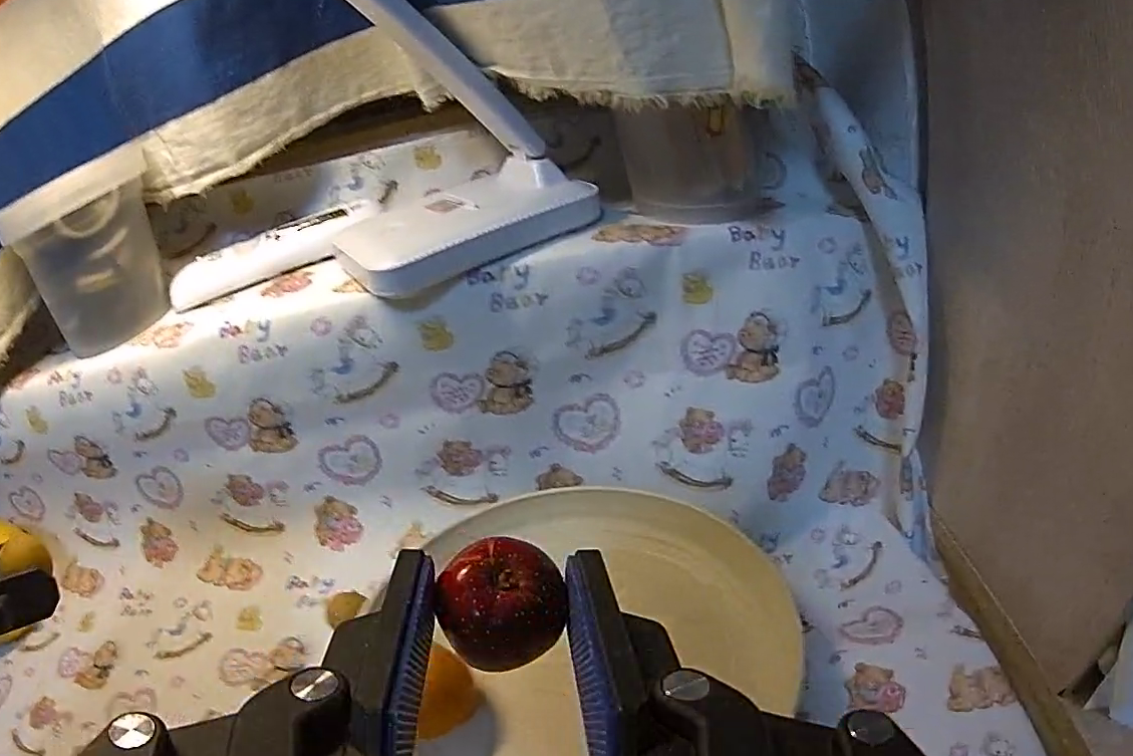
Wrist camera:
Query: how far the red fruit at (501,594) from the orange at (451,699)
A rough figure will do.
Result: approx. 13 cm
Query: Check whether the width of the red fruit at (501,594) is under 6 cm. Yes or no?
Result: yes
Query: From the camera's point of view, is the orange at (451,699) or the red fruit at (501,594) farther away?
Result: the orange
